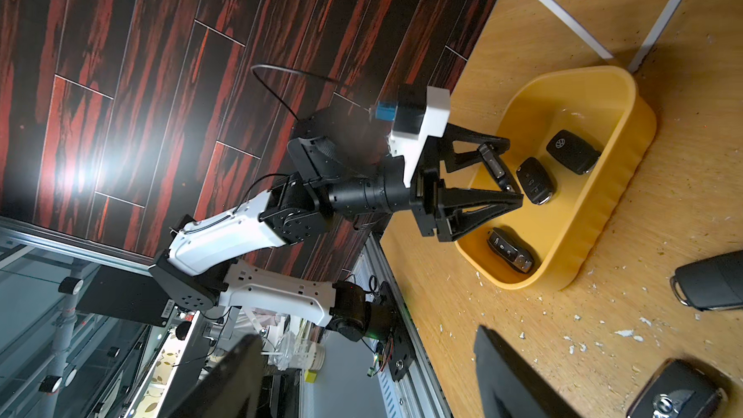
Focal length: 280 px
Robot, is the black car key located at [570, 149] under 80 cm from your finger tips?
Yep.
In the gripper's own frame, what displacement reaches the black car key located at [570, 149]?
Right: 25.3 cm; down: 2.8 cm; forward: 26.6 cm.
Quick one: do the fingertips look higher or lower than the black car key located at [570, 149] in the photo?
Lower.
